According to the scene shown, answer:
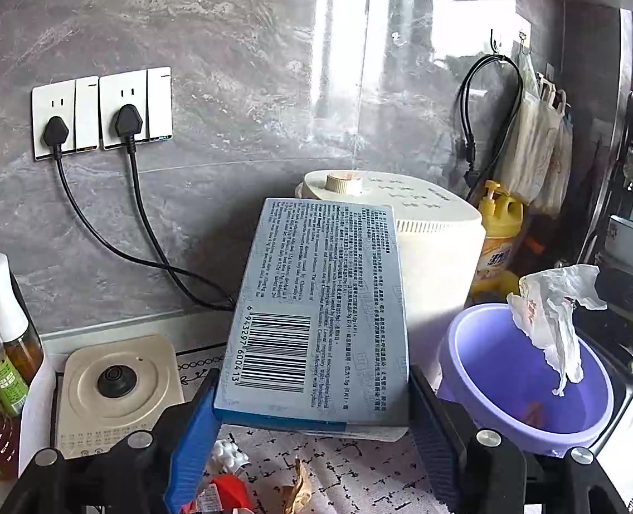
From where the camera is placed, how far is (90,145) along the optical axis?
1.042 ft

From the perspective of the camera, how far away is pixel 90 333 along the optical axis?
1.351ft

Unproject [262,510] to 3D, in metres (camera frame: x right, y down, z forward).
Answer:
(-0.055, 0.254, 0.273)

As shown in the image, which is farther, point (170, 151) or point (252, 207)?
point (252, 207)

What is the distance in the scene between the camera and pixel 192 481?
0.071m

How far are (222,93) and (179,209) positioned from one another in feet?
0.518

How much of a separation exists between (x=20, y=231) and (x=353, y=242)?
43.1 cm

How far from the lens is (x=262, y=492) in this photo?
294 millimetres

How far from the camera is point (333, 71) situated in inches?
16.71

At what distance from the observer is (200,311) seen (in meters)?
0.486

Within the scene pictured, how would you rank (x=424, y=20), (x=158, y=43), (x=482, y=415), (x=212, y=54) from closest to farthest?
(x=482, y=415)
(x=158, y=43)
(x=212, y=54)
(x=424, y=20)

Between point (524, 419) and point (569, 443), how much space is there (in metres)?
0.147

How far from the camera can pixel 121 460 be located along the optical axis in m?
0.060

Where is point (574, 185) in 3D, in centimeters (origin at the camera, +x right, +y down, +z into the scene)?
(60.7, -18.5, 63.2)

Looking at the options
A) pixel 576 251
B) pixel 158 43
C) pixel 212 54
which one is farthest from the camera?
pixel 576 251

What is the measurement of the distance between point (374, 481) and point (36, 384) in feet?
1.456

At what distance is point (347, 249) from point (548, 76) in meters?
0.828

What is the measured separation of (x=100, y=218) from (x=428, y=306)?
1.315 ft

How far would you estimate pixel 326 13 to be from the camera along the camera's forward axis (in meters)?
0.379

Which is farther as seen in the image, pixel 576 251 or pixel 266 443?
pixel 576 251

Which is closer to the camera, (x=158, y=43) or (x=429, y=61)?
(x=158, y=43)

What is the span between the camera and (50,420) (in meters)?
0.310

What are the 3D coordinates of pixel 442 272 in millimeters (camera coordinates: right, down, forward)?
(124, 14, 322)
